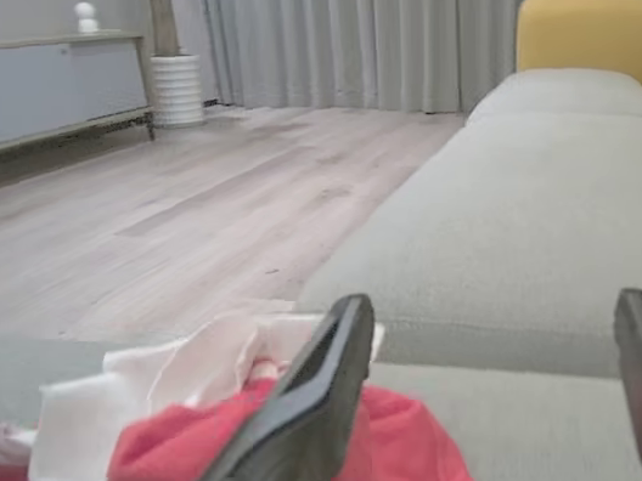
From the lens, the spot at column 193, row 102 is about 3.48m away.
Along the camera's viewing axis, the spot at column 26, row 400 is 0.43m out.
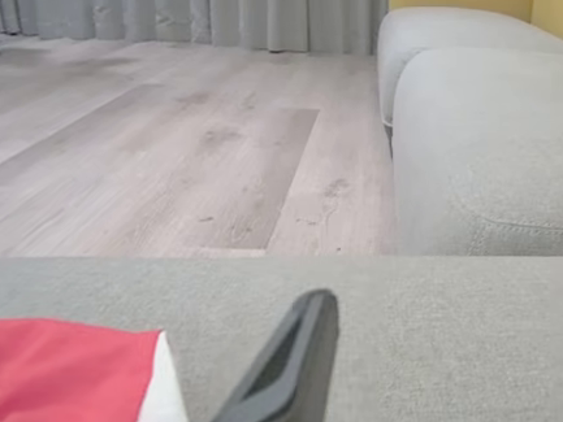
From the lens, the spot at column 449, row 5 is about 2.63m away.
Along the camera's viewing axis, the spot at column 226, row 349 is 0.32m out.
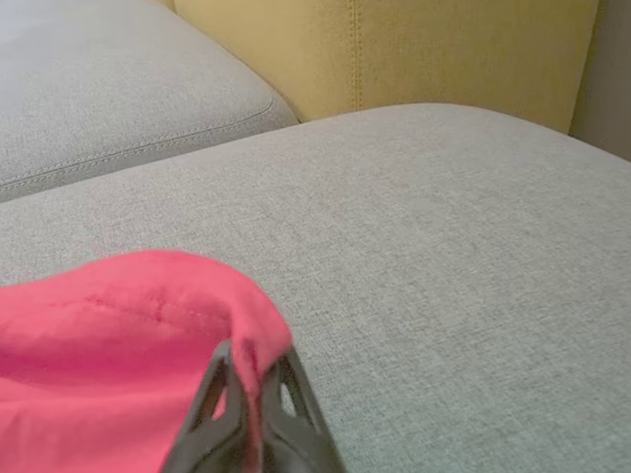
From the lens, the spot at column 287, row 56 is about 0.64m away.
Along the camera's viewing axis, the spot at column 21, row 156 is 0.49m out.
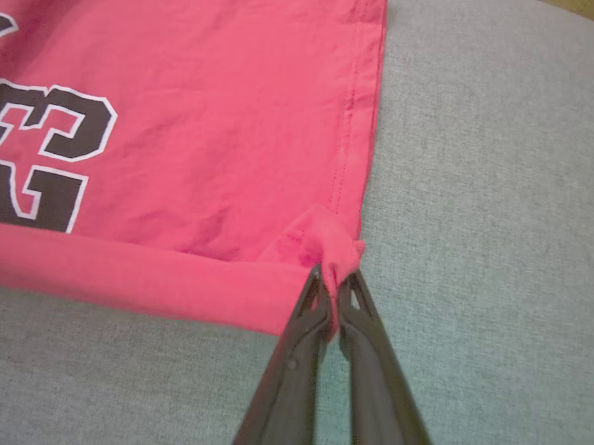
From the lens, the spot at column 276, row 110 is about 0.18m away.
Along the camera's viewing axis, the spot at column 361, row 173 is 0.17m out.
